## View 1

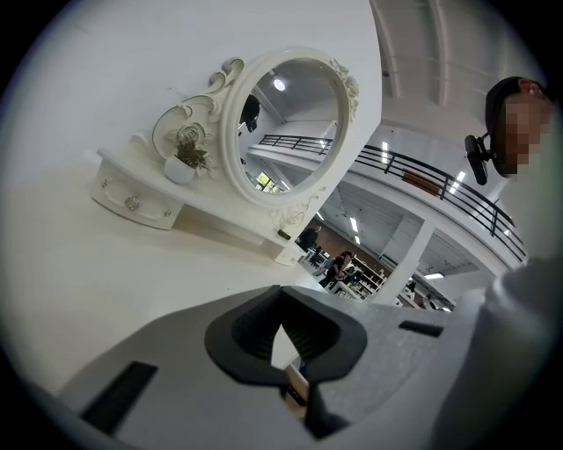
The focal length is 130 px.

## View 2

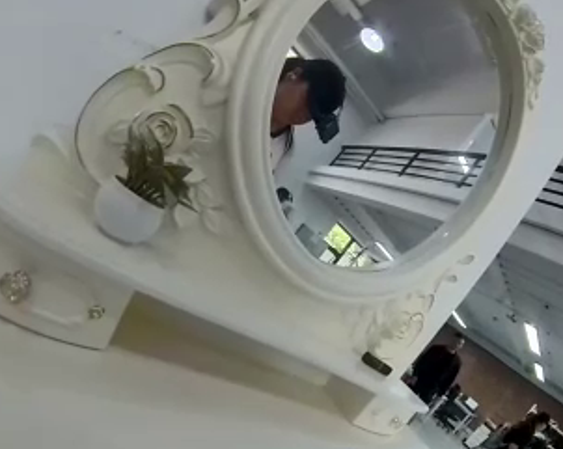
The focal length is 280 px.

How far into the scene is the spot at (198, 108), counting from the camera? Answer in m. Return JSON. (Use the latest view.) {"value_m": 0.30}
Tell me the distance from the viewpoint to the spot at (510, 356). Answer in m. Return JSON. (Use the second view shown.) {"value_m": 3.37}
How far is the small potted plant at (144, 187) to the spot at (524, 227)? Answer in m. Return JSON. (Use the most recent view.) {"value_m": 3.07}
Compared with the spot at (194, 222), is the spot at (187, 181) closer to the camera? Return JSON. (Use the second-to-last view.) {"value": true}
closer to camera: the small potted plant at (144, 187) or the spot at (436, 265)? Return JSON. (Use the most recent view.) {"value": "small potted plant at (144, 187)"}
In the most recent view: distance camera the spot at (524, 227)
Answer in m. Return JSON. {"value_m": 2.13}
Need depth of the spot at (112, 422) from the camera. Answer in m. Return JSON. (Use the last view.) {"value_m": 0.16}
